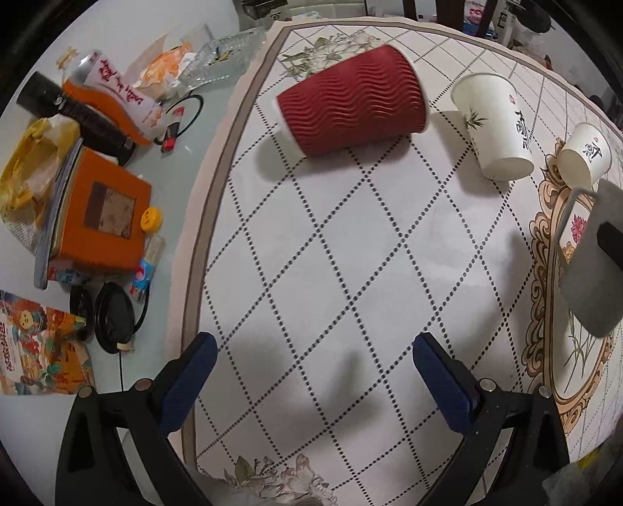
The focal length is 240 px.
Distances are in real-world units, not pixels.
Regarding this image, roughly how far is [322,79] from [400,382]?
23.5 cm

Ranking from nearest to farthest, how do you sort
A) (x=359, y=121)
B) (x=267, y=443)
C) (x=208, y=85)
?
(x=359, y=121)
(x=267, y=443)
(x=208, y=85)

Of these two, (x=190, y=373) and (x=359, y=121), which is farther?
(x=359, y=121)

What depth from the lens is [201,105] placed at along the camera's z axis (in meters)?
0.262

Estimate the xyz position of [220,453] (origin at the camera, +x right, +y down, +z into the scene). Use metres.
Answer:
(-0.097, 0.196, 0.175)

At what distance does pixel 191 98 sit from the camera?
27.3 cm

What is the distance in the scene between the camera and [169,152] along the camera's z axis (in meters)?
0.256

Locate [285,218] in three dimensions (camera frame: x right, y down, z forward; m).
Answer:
(-0.023, -0.038, 0.199)

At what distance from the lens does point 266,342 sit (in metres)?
0.185

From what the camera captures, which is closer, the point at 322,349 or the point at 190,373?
the point at 190,373

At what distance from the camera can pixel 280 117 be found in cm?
15.2

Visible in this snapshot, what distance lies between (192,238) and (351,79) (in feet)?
0.651

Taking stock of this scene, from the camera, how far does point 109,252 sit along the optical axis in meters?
0.183

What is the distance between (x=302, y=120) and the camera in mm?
149

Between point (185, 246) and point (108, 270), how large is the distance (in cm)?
10.7

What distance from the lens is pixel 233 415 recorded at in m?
0.180

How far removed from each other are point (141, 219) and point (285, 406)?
0.255 m

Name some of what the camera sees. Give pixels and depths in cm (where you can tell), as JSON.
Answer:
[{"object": "black lid", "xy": [114, 322], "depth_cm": 21.9}, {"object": "orange box", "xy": [103, 218]}, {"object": "bottle", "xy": [113, 101]}, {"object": "red ribbed cup", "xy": [352, 101], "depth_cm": 13.6}]
